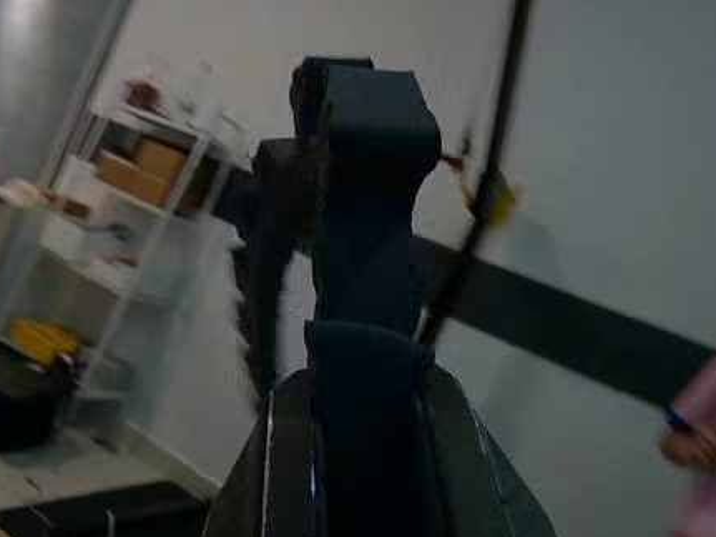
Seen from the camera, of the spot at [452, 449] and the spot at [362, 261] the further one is the spot at [362, 261].
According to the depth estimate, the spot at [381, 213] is 10.5 cm from the camera.
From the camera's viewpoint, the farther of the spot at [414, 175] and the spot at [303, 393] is the spot at [414, 175].
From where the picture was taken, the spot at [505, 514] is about 7.0 cm away.
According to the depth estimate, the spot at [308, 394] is 8.3 cm from the camera.
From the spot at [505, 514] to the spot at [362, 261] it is 4.1 cm.
